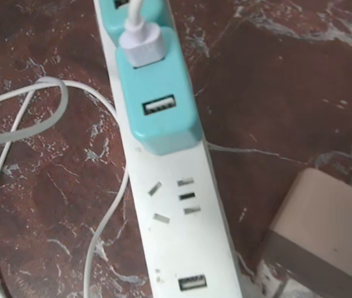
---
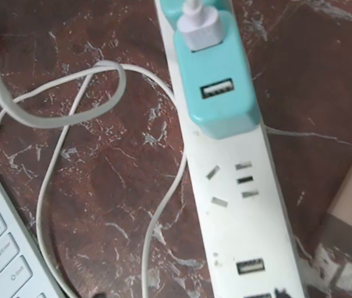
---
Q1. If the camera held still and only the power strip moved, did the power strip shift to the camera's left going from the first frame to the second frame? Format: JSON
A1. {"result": "no"}

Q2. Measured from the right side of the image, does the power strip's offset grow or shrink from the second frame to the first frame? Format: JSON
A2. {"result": "grow"}

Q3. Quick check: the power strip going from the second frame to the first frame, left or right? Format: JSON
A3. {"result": "left"}

